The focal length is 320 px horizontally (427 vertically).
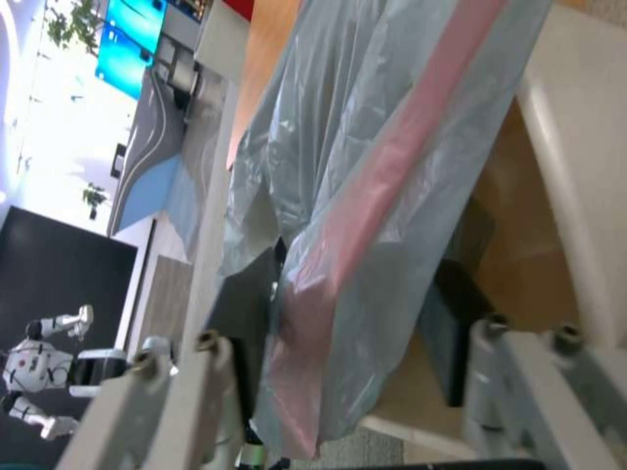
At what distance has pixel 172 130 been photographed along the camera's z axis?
550.6cm

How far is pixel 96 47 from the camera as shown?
501.8cm

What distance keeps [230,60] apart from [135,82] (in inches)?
208.69

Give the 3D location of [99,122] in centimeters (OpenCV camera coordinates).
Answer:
(-352.7, -139.1, 519.5)

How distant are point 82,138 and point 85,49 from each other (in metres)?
1.057

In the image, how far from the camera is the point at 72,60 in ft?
16.264

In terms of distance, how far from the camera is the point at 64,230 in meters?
5.075

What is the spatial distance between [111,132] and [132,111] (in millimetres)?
433

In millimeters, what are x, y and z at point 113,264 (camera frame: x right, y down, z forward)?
(-3446, 382, 5428)

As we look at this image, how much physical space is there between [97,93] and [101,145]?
0.616 metres

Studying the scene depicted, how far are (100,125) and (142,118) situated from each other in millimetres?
672

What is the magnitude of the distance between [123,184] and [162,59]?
1.800 meters

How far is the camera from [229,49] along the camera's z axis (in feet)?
3.573

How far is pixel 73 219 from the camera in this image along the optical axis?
5.156 metres

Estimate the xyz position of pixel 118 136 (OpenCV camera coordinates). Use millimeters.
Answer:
(-3320, -1254, 5371)

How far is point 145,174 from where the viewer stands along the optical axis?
5336 mm

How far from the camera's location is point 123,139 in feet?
17.794

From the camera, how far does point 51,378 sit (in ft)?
7.268
